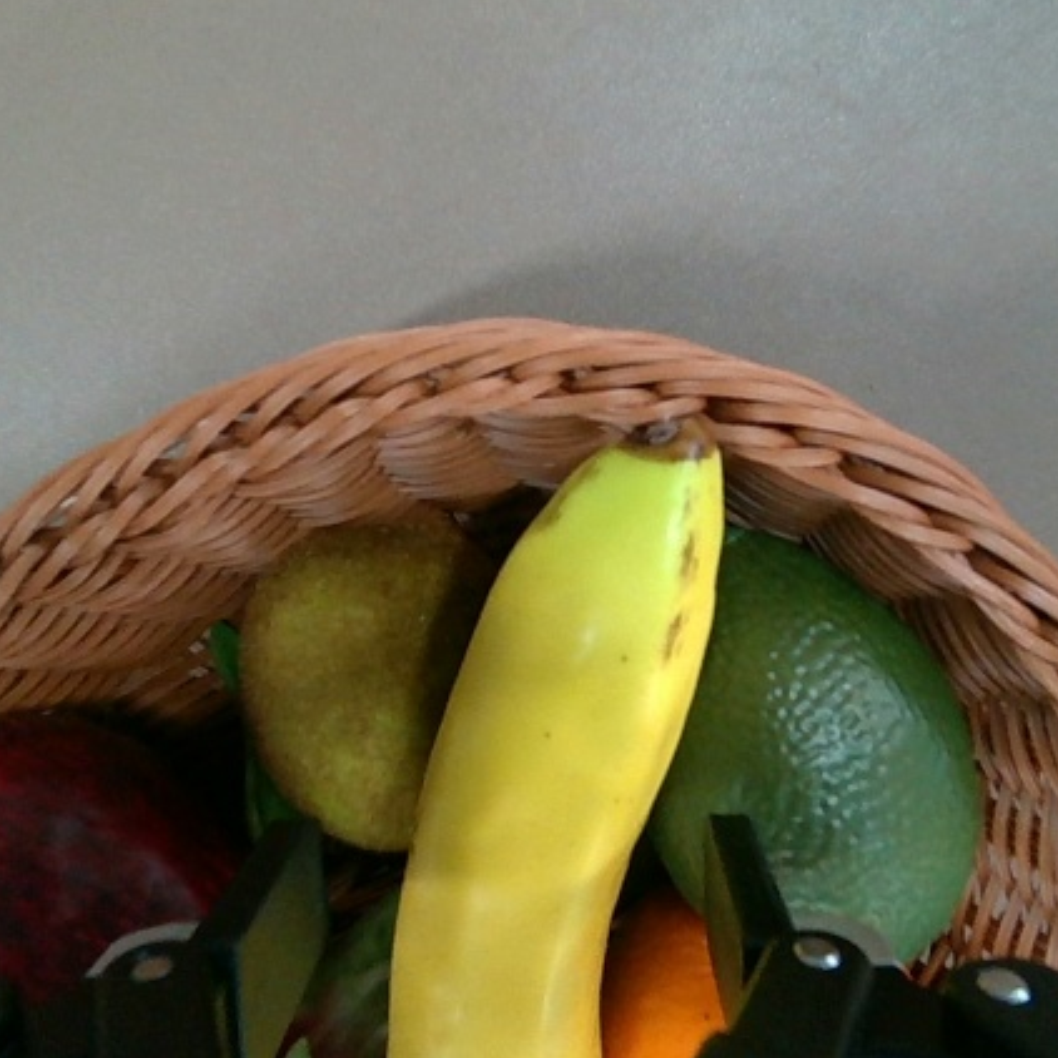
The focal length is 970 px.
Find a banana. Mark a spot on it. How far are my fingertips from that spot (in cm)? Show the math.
Where the fingertips would meet: at (511, 856), depth ≈ 16.4 cm
Banana: at (577, 680), depth ≈ 14.4 cm
Forward = object depth - fingertip depth = 14.4 - 16.4 = -2.0 cm
Right of the fingertips ≈ 1.1 cm
Down from the fingertips ≈ -3.3 cm
Distance = √(forward² + right² + down²) = √((-2.0)² + 1.1² + (-3.3)²) = 4.0 cm
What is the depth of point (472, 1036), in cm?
15.5
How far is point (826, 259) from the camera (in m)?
0.217
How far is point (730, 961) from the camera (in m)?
0.129
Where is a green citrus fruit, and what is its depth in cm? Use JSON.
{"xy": [828, 730], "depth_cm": 16.3}
